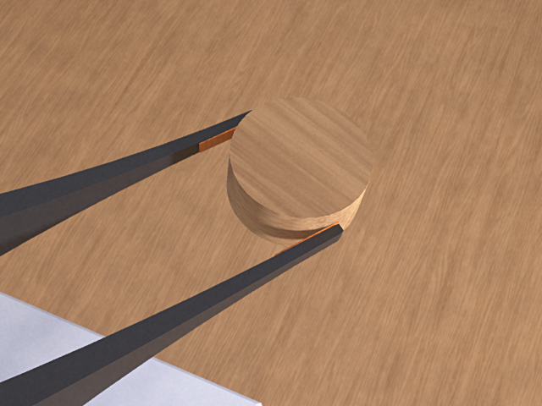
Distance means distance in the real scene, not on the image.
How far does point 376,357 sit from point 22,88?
0.897 meters

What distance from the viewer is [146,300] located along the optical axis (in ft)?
4.370

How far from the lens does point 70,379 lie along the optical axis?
0.211 metres

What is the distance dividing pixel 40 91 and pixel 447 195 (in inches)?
32.84

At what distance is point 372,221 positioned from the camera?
1372 mm

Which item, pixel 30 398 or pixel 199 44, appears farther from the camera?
pixel 199 44

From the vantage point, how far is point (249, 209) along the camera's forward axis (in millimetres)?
253

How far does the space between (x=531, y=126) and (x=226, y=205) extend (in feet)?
1.912

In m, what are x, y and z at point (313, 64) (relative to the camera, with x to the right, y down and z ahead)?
(0.086, -0.277, 1.557)

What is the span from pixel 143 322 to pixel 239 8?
1494mm

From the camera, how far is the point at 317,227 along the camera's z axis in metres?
0.251

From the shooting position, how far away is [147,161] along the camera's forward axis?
256mm

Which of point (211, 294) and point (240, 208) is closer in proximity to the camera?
point (211, 294)

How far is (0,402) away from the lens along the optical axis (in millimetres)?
202

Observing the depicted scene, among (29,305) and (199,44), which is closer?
(29,305)

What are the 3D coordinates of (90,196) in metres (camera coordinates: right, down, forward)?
(-0.058, -0.002, 0.252)

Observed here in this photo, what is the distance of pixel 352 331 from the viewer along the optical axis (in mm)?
1275

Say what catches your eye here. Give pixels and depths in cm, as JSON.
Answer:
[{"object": "cylinder", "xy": [296, 169], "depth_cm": 25.3}]
